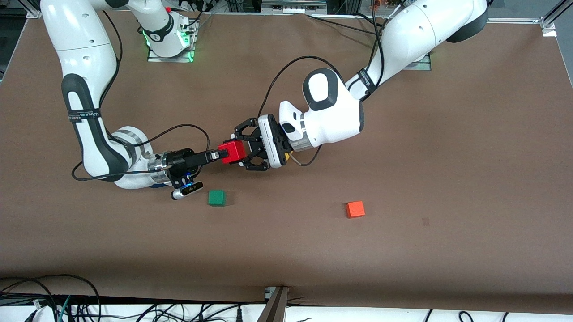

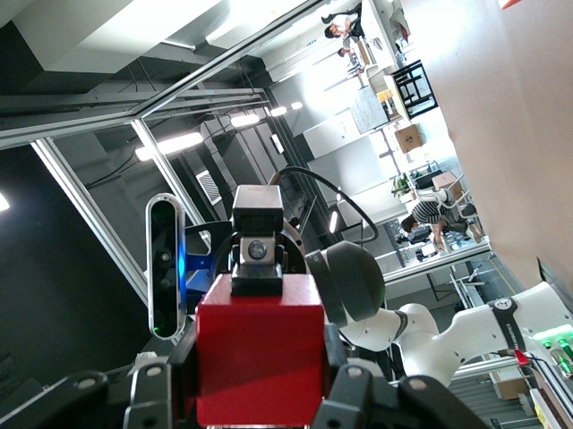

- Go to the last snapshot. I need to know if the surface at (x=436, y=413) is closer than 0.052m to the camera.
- no
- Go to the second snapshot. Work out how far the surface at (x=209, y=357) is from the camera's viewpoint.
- approx. 0.136m
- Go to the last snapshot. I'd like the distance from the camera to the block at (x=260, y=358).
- approx. 0.137m
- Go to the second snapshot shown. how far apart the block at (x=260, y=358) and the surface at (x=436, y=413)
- approx. 0.067m
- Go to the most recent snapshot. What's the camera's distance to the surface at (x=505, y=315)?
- approx. 0.783m
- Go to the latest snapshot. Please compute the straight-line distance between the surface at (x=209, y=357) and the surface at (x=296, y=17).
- approx. 1.473m
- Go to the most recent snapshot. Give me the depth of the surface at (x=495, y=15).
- approx. 0.543m
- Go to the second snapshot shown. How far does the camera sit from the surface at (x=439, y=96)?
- approx. 1.207m
